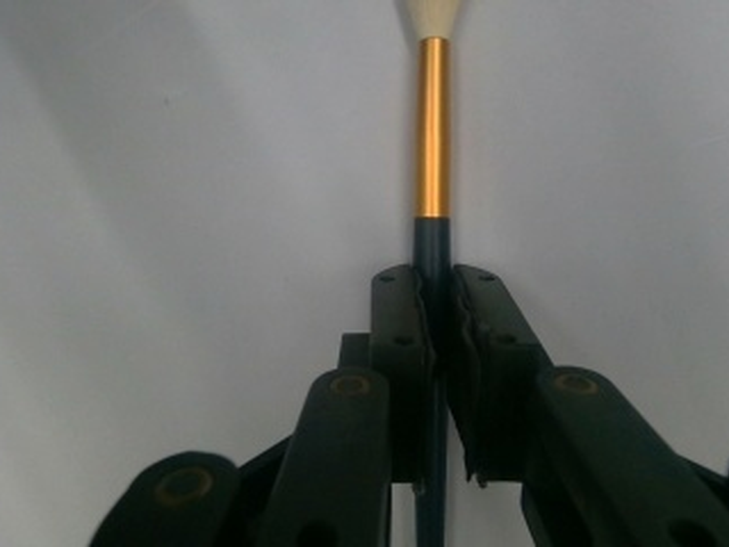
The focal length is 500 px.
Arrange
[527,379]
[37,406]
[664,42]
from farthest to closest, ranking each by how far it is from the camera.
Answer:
[37,406], [664,42], [527,379]

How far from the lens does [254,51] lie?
10.9 centimetres

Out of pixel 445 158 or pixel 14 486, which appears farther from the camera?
pixel 14 486

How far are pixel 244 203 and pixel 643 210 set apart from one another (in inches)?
3.44

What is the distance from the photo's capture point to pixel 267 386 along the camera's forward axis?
118 mm

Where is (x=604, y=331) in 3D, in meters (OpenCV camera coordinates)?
(0.053, 0.013, 0.107)

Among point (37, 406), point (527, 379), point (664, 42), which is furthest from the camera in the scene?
point (37, 406)

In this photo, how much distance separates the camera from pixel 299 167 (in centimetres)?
11.1

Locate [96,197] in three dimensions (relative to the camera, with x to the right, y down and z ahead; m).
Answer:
(-0.062, -0.018, 0.118)

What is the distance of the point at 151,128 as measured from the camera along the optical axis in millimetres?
114

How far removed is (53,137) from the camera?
117mm

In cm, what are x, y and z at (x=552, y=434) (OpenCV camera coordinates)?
(2.3, 2.0, 6.0)

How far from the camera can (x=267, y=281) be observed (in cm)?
11.5

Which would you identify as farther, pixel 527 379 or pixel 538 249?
pixel 538 249

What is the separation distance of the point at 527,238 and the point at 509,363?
0.148ft

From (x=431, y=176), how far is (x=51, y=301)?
0.10 meters

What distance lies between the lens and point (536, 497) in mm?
67

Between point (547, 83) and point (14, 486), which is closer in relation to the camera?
point (547, 83)

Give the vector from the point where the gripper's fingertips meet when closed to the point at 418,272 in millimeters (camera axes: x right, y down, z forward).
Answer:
(-4, -7, -15)

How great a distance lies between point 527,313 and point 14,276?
4.79 inches

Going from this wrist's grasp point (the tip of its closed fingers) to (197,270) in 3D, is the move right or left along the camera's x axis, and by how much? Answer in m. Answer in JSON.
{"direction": "left", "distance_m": 0.053}

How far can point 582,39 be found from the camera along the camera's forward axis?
0.329 feet

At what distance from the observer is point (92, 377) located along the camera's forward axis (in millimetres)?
124

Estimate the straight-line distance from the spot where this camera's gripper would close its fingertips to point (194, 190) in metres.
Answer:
0.06

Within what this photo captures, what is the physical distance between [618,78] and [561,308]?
5.0 cm

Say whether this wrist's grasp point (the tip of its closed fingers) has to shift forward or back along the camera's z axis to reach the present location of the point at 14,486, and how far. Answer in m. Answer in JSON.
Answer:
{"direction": "forward", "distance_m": 0.018}
